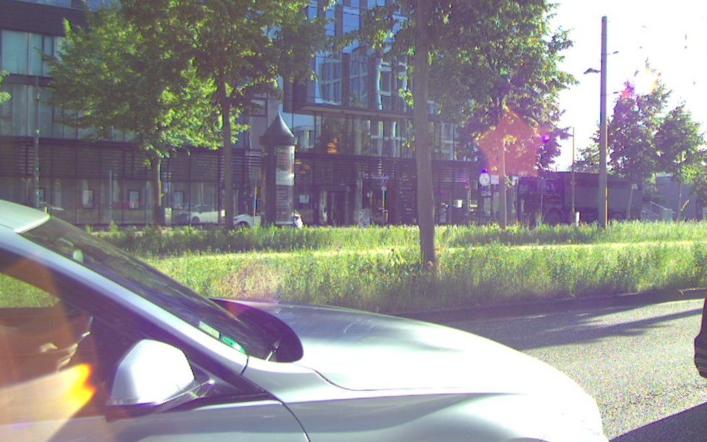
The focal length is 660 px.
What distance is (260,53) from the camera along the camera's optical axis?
749 inches

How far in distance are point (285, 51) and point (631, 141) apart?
28.8 meters

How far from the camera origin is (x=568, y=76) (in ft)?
75.7

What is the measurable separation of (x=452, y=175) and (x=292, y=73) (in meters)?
41.3

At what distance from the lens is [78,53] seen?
27.4m

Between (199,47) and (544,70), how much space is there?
11688mm

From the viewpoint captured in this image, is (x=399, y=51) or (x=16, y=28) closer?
(x=399, y=51)

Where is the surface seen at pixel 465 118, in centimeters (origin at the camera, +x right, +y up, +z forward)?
(397, 349, 2285)

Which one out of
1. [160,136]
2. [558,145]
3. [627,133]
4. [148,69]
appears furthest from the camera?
[627,133]

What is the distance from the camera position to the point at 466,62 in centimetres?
2154

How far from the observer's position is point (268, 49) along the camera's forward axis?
1884 cm

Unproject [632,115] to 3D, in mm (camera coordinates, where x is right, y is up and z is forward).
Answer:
(18144, 6592, 41062)

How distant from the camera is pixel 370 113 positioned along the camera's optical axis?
5078 cm

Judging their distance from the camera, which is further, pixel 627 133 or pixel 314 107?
pixel 314 107

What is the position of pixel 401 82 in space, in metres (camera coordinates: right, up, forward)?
(0.68, 1.88, 9.16)

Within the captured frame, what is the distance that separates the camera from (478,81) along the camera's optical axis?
2121 centimetres

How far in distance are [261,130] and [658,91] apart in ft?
89.0

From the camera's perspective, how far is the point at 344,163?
4802 centimetres

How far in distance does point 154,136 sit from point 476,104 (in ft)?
45.5

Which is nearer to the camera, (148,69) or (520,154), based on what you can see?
(148,69)

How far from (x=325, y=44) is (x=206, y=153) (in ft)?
122

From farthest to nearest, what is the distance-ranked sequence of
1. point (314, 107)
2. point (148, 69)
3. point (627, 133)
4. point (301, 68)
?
point (314, 107), point (627, 133), point (301, 68), point (148, 69)

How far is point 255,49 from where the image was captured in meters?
18.8
